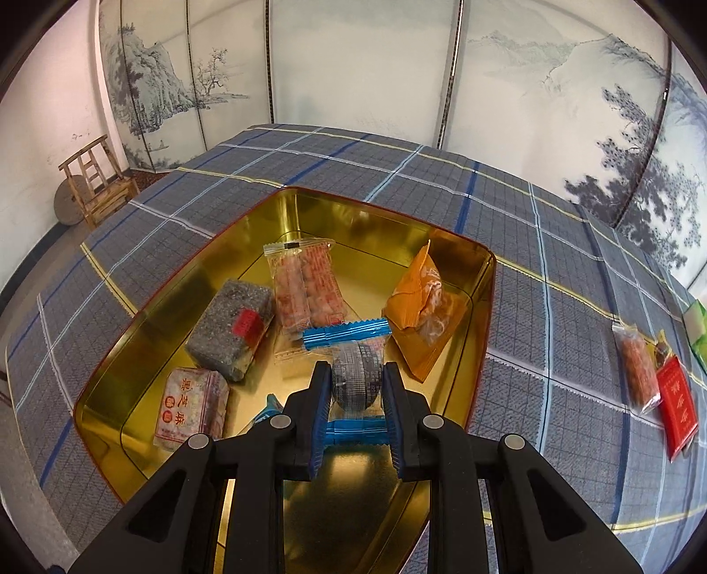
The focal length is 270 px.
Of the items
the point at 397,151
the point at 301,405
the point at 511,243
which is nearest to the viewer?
the point at 301,405

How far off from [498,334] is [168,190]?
18.08 inches

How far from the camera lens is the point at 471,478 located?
0.166 ft

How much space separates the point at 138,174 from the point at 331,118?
1.53 meters

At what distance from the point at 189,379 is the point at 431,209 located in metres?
0.28

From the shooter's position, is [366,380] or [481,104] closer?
[366,380]

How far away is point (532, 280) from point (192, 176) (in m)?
0.48

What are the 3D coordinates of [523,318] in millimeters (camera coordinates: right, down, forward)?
(141, 16, 196)

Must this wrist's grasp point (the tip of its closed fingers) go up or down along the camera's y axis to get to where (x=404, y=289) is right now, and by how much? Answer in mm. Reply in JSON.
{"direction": "up", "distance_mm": 42}

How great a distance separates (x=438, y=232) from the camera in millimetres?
181

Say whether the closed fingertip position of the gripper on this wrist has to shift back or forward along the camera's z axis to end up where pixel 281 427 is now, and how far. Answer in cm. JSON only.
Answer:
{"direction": "back", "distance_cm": 5.8}

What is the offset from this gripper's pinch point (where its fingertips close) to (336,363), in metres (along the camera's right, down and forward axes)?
(-0.009, -0.010, -0.018)

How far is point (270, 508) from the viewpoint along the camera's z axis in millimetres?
43

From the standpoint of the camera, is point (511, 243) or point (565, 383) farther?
point (511, 243)

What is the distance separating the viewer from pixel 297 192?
208 millimetres

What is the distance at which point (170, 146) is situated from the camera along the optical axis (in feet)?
3.20

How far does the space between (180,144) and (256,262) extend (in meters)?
1.28

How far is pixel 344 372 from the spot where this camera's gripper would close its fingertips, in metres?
0.02

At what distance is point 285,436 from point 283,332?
95 mm

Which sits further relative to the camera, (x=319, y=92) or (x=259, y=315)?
(x=319, y=92)

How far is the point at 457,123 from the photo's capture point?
1.619 feet

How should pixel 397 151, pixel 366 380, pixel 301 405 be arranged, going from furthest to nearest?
pixel 397 151 > pixel 366 380 > pixel 301 405

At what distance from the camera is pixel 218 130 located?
0.83 m

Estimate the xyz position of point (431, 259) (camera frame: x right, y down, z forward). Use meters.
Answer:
(0.053, -0.027, 0.181)

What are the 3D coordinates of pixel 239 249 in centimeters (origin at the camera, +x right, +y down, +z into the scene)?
(-8.8, -3.7, 19.1)

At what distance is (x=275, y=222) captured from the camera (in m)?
0.22

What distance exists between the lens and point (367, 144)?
416 mm
